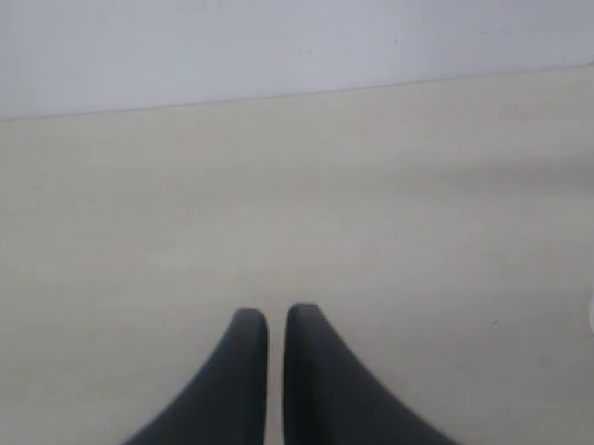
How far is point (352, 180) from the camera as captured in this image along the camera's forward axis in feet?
1.666

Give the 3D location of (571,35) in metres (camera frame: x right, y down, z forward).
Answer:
(0.278, -0.189, 0.642)

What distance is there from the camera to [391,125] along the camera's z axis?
58.3cm

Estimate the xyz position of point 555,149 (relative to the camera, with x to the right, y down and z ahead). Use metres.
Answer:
(0.214, -0.061, 0.525)

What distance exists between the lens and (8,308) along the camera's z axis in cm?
40.6

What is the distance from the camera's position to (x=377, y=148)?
0.551m

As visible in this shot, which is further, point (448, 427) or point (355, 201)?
point (355, 201)

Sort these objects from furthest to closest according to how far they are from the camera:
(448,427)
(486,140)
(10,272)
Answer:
(486,140) → (10,272) → (448,427)

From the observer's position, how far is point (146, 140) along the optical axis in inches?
23.45

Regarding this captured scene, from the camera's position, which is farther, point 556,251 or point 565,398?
point 556,251

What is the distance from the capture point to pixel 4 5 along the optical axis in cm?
58.3

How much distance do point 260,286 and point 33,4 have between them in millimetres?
381

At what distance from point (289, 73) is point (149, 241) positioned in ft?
0.888

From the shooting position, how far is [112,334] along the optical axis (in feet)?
1.243

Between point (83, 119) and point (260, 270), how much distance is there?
33.5 centimetres

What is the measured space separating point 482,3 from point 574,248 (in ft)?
1.005

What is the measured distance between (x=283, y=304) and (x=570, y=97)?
1.255 feet

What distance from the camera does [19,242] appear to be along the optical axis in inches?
18.45

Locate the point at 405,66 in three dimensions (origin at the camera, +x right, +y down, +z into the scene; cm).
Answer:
(11.2, -16.2, 64.8)

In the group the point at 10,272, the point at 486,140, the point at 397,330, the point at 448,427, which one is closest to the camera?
the point at 448,427

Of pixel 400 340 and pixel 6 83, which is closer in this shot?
pixel 400 340

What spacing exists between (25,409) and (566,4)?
0.593 m

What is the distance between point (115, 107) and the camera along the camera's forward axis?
65.1cm
